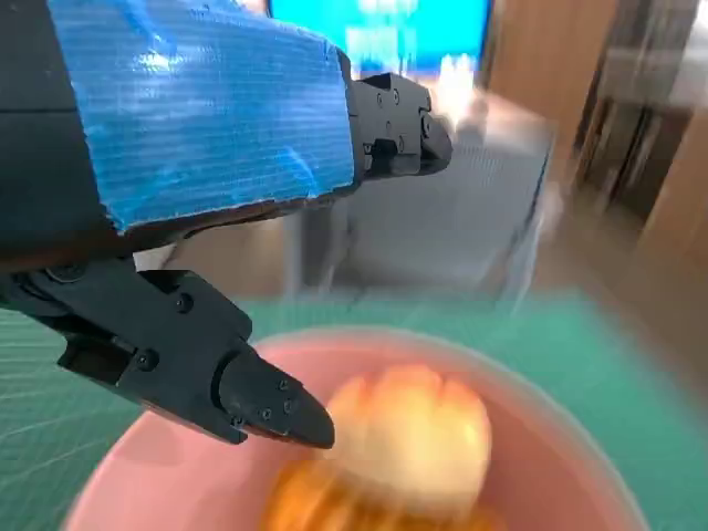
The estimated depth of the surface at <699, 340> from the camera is 59.9 inches.
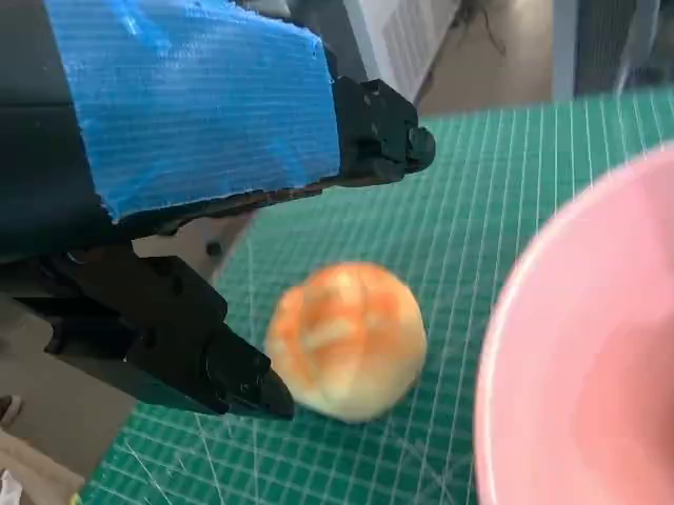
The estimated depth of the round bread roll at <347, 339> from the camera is 6.9 inches.
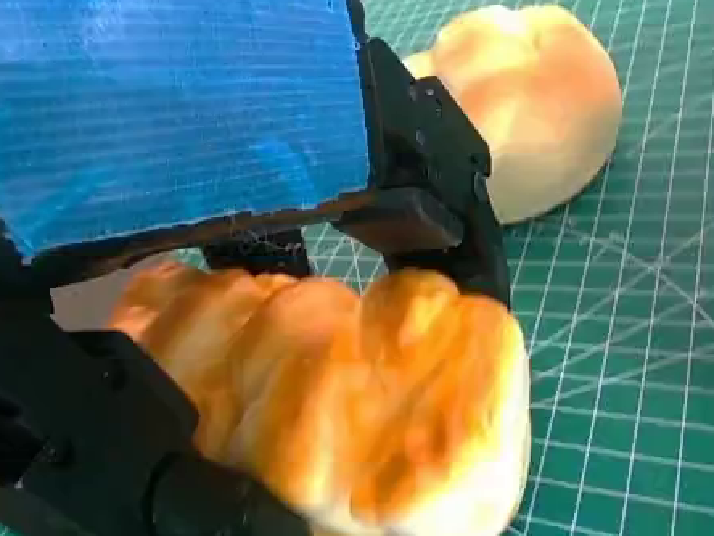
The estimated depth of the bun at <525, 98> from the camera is 7.0 inches.
